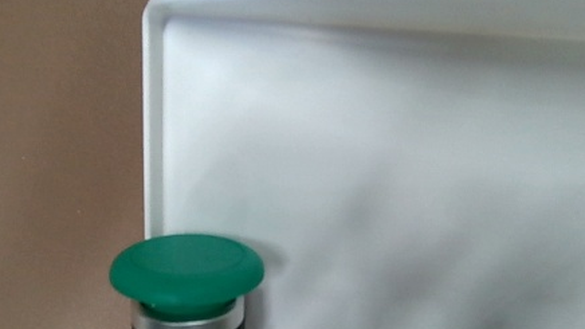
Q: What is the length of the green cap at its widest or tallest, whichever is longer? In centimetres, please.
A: 3.8 centimetres
